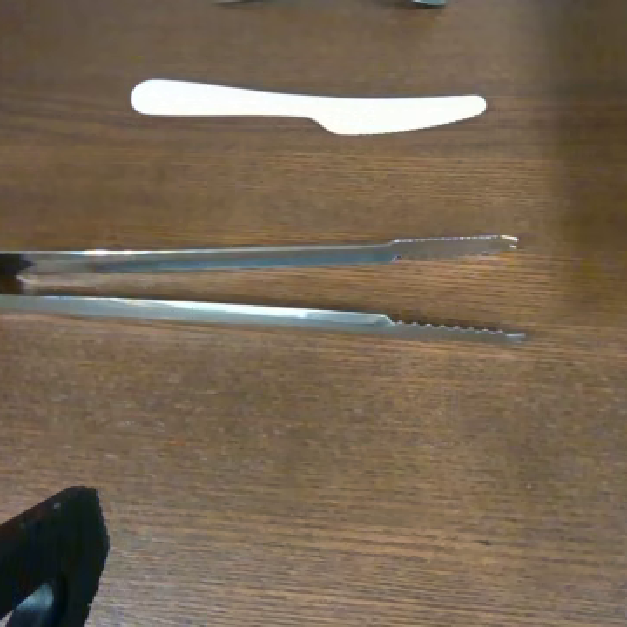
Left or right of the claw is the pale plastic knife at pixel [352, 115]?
Pretty sure it's left.
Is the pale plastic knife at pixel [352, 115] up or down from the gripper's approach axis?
It's up in the gripper's frame.
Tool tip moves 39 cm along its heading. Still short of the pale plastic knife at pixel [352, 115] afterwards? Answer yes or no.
No.
